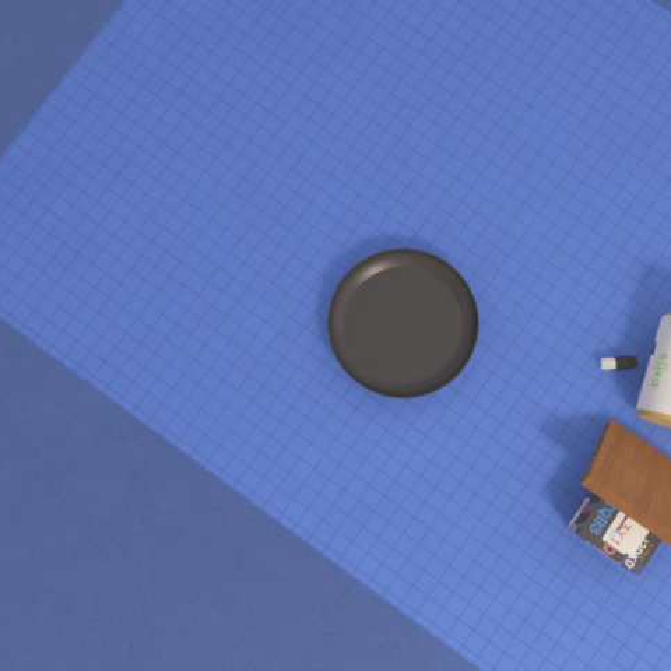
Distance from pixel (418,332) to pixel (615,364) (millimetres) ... 210
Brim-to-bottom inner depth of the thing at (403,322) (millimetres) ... 17
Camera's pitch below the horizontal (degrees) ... 82
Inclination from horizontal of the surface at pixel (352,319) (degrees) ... 0
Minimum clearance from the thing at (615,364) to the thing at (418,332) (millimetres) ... 132
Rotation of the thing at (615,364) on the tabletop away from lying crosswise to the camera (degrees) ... 2
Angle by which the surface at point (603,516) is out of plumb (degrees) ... 90
